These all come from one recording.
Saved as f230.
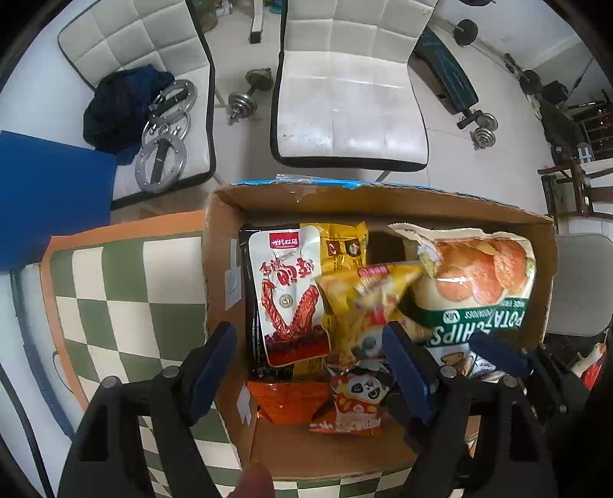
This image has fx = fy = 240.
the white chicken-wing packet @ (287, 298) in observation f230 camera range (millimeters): 183
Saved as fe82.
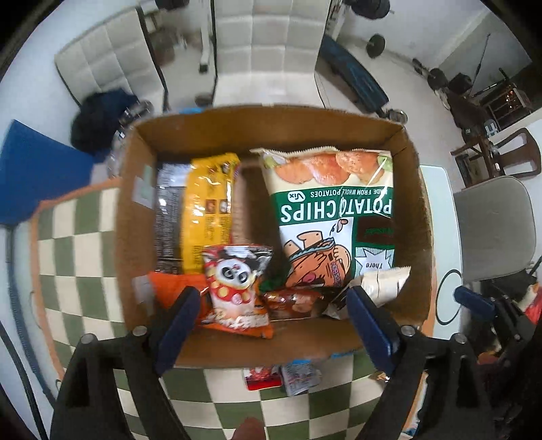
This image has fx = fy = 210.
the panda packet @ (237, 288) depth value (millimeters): 211
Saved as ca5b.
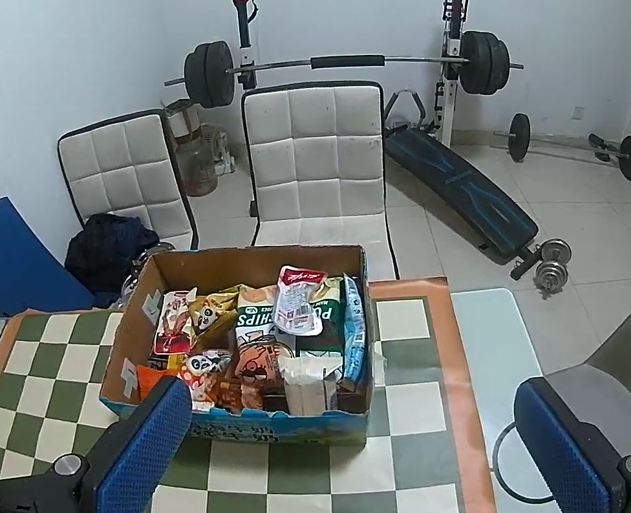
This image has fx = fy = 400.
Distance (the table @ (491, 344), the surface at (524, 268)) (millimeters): 1169
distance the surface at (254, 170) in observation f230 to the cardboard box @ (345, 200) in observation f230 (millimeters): 822
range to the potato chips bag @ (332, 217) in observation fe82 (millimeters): 206
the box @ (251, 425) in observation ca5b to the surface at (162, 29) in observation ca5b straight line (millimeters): 2041
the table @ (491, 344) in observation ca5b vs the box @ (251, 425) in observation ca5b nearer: box
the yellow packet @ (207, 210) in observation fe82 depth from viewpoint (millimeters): 237
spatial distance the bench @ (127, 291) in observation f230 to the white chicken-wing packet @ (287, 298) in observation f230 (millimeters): 213
